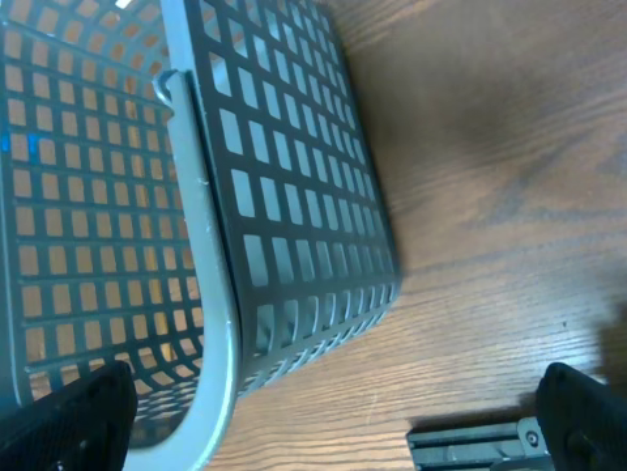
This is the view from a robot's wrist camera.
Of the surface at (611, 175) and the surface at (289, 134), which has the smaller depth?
The surface at (289, 134).

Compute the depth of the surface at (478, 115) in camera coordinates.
Approximately 0.376 meters.

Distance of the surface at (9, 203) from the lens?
Approximately 0.299 meters.

